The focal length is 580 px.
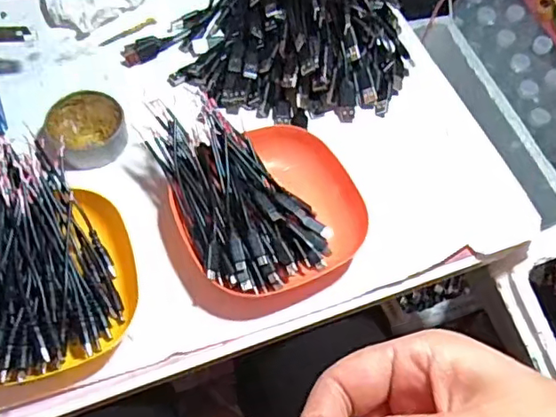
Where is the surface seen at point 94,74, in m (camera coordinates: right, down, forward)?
(-0.173, -0.126, 0.544)

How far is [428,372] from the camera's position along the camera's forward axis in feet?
0.744

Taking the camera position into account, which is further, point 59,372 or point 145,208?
point 145,208

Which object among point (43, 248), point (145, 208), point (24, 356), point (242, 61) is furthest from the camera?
point (242, 61)

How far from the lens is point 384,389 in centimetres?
23.1

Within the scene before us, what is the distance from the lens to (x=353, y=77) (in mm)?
520

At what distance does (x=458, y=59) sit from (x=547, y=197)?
277 millimetres

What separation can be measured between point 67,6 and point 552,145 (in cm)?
82.1

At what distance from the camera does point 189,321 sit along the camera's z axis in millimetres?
426

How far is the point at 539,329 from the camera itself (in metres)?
0.486

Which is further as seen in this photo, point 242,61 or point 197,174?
point 242,61

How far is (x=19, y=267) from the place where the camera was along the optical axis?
401 mm

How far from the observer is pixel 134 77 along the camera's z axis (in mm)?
545

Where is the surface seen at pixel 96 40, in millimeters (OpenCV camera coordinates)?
(-178, -165, 565)

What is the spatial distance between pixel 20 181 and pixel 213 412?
0.891 ft

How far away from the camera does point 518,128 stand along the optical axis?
90.3 cm

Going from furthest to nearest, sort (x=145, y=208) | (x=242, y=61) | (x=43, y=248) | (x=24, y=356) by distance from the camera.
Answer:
1. (x=242, y=61)
2. (x=145, y=208)
3. (x=43, y=248)
4. (x=24, y=356)

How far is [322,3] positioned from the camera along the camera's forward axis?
509 mm

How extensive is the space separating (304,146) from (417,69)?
0.530ft

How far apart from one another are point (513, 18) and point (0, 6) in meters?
0.857

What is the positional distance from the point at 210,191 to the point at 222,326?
10.3 cm

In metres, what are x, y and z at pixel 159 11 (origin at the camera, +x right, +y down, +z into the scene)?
(-0.121, -0.201, 0.587)

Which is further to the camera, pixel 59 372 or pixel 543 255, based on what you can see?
pixel 543 255
